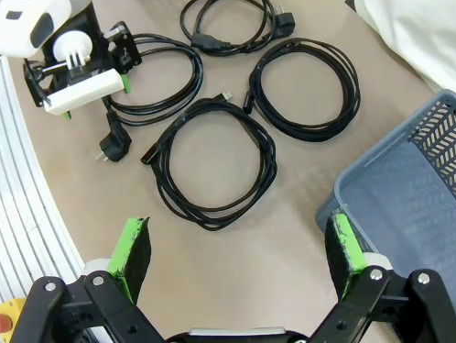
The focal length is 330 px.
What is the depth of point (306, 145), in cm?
45.5
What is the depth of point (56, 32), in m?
0.279
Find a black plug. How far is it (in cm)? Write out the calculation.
Location: (115, 145)
Endpoints: (111, 160), (120, 121)
Size in pixels = sqrt((120 - 111)^2 + (160 - 121)^2) = 40 px
Physical size: about 5.4 cm
Depth = focal length * physical size / size in pixels = 330 * 5.4 / 40 = 44.6 cm
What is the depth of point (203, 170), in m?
0.439
